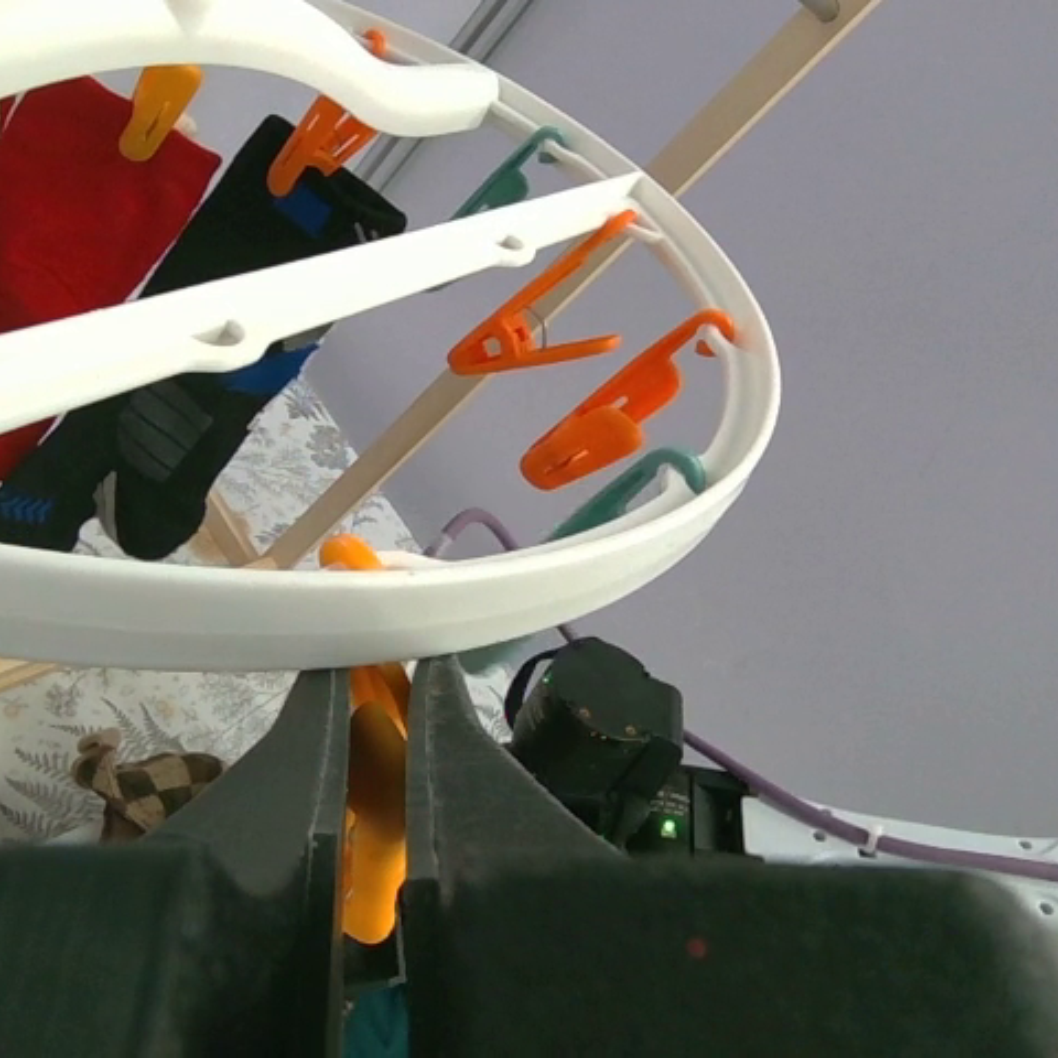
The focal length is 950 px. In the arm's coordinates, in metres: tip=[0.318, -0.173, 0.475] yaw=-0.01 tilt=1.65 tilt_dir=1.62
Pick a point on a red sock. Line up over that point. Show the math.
Red sock: at (73, 214)
Going straight down, the gripper lands at: (385, 657)
Offset right in the image ≈ -0.070 m
Offset up in the image ≈ 0.141 m
Image right, in the arm's axes = (cos(yaw), sin(yaw)) = (cos(-0.01), sin(-0.01)) = (1.000, -0.010)
Image up, in the arm's axes = (-sin(yaw), cos(yaw)) = (0.010, 1.000)
Move = offset right × image right + offset up × image up = -0.070 × (1.000, -0.010) + 0.141 × (0.010, 1.000) = (-0.069, 0.142) m
New position = tip + move = (0.318, -0.173) + (-0.069, 0.142) = (0.249, -0.031) m
Length of the move = √((-0.069)² + 0.142²) = 0.158 m
Lined up before the move (within 0.02 m)? 0.158 ≥ 0.02, so no
